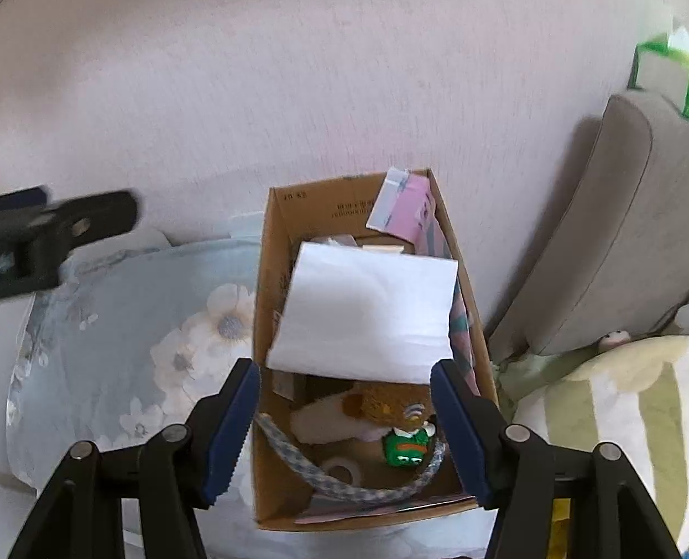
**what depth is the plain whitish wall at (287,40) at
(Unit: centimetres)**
Roughly 26.1 centimetres.

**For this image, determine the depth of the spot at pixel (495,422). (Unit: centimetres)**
The spot at pixel (495,422) sits about 8.2 centimetres away.

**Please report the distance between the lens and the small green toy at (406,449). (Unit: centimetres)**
Maybe 25.2 centimetres.

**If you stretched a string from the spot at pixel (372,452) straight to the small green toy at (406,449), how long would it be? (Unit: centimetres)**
Straight line: 5.2 centimetres.

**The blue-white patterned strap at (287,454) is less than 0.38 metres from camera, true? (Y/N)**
Y

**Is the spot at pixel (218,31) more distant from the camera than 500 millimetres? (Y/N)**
N

